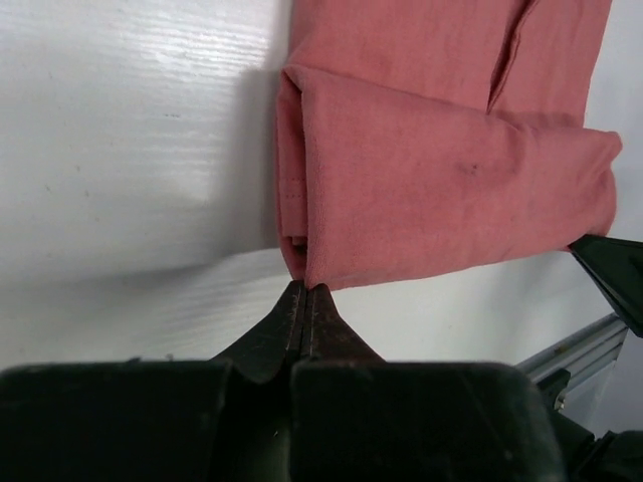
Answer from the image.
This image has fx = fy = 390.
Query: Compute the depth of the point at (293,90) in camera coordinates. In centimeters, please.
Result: Estimated at 14.8 centimeters.
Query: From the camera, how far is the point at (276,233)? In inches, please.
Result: It's 6.9 inches away.
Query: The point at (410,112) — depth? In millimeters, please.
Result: Roughly 169 millimeters.
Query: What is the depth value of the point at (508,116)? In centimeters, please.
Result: Around 23.3 centimeters.
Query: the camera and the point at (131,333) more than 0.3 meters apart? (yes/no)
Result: no
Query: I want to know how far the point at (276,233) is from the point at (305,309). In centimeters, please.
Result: Looks like 6.9 centimeters.
